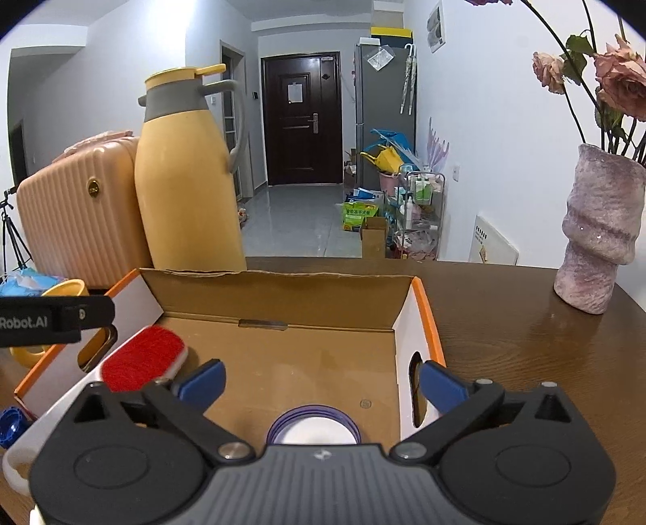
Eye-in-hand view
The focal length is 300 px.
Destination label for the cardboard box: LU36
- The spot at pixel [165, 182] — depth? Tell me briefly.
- 31.3 centimetres.
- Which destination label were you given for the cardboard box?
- LU36
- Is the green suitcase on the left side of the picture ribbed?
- It is ribbed, but it's pink, not green.
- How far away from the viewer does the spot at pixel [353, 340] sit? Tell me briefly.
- Roughly 31.0 centimetres.
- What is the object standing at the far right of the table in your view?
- It is a textured, pinkish-grey vase with flowers in it.
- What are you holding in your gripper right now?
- Nothing; the gripper looks empty.
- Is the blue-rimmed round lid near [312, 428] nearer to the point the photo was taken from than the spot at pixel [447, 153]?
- yes
